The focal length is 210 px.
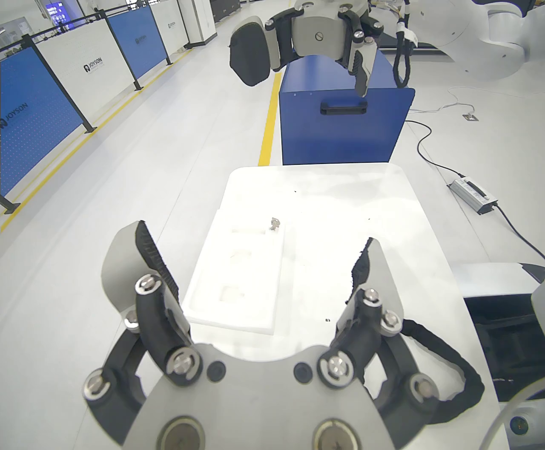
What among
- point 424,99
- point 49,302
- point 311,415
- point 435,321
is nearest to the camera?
point 311,415

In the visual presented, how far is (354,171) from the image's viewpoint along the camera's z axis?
682 millimetres

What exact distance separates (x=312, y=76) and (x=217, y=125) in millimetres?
1832

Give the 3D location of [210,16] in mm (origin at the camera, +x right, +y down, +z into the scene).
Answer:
(-1268, -5392, 4833)

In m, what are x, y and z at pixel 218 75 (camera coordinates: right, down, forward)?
(-0.722, -2.594, 3.359)

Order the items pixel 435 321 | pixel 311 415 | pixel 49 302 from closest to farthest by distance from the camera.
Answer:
pixel 311 415 → pixel 435 321 → pixel 49 302

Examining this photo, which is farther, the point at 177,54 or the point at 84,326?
the point at 177,54

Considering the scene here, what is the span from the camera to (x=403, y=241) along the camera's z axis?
0.506 meters

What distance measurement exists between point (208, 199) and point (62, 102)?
254.3 cm

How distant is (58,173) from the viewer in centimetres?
214.9

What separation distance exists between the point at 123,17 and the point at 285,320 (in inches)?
197.40

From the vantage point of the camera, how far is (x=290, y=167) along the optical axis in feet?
2.410

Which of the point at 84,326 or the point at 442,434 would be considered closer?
the point at 442,434

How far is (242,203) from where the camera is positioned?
654mm

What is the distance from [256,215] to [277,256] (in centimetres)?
14.8

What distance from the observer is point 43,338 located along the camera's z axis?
3.464ft

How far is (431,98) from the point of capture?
2110 millimetres

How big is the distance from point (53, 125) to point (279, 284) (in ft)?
11.038

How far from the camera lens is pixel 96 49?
264.0 cm

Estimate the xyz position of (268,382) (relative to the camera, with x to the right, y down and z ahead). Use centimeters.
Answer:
(0.2, 4.1, 5.3)

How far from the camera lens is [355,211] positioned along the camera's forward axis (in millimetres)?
583

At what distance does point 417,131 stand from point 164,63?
202.47 inches

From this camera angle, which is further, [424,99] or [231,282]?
[424,99]
